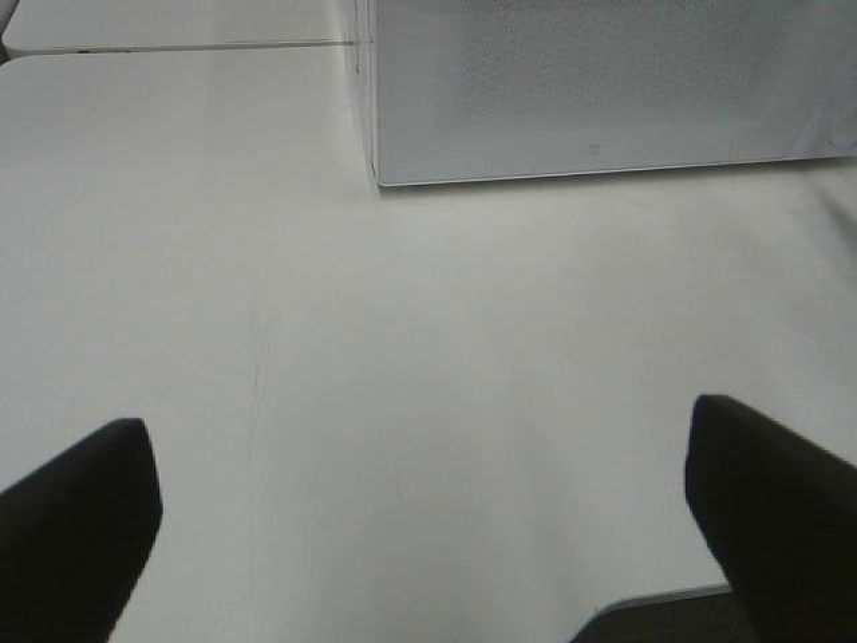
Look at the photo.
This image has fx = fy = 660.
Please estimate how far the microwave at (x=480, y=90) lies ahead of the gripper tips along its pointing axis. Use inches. 14.8 in
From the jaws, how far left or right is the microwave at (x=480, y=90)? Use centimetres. 4.3 cm right
